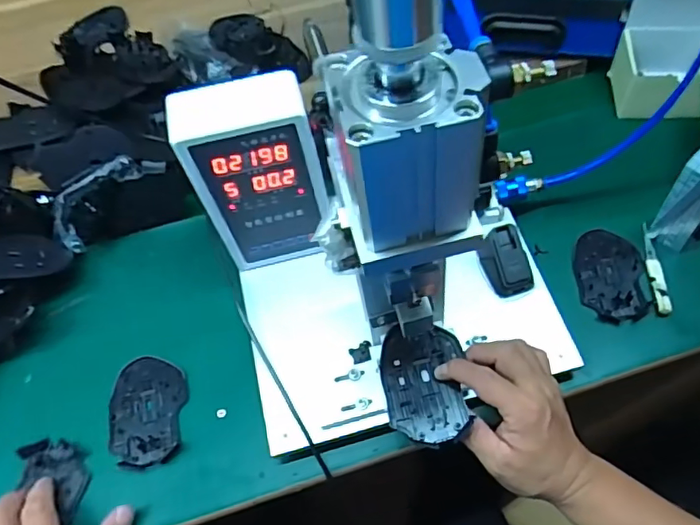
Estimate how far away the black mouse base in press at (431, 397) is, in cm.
46.6
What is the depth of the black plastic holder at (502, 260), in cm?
54.6
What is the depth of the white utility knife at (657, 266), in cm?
58.0
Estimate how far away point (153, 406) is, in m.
0.525
